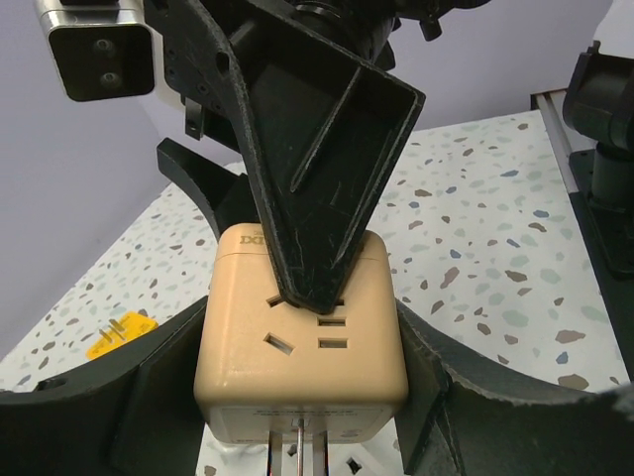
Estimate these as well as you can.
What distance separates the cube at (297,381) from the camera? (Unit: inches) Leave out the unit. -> 3.8
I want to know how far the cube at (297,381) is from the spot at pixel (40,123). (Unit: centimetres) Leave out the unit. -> 72.4
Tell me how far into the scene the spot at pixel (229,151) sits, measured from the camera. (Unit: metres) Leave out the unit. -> 0.822
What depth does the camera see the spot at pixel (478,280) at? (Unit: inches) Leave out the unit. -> 14.6
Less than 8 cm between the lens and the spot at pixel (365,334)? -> no
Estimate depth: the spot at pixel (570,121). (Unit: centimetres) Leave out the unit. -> 33.9
